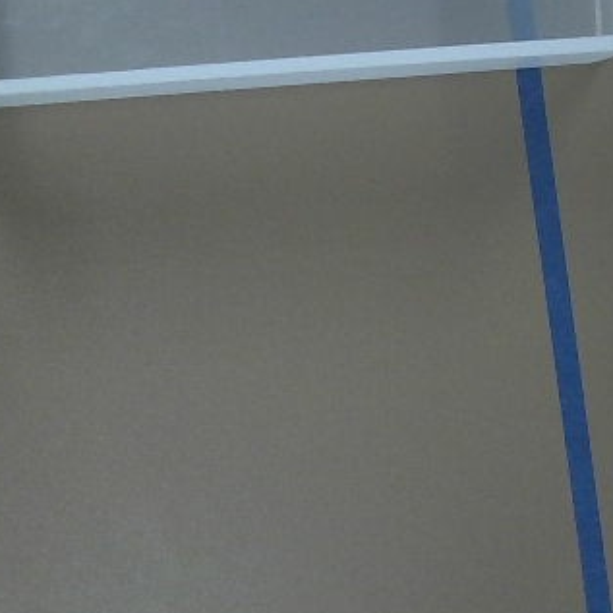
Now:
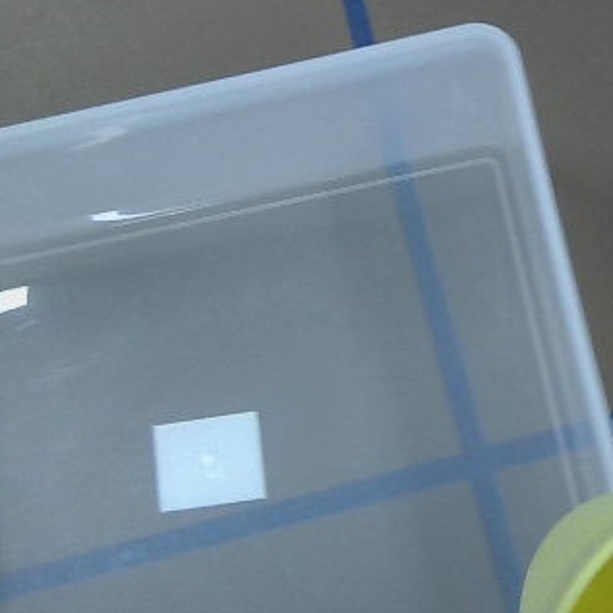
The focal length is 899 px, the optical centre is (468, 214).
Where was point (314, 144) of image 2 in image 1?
out of view
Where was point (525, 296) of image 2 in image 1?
out of view
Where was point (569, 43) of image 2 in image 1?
out of view
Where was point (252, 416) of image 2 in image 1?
out of view
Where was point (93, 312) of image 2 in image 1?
out of view
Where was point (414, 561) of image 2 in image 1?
out of view
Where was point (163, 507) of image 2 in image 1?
out of view
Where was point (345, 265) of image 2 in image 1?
out of view
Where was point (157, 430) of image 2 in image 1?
out of view
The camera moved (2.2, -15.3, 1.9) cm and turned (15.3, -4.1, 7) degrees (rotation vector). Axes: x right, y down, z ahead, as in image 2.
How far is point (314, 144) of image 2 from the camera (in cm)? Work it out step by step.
Same point in image 1: out of view, so can't triangulate
Estimated depth ≈ 35.9 cm
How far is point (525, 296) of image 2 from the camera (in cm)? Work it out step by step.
Same point in image 1: out of view, so can't triangulate
Estimated depth ≈ 37.5 cm
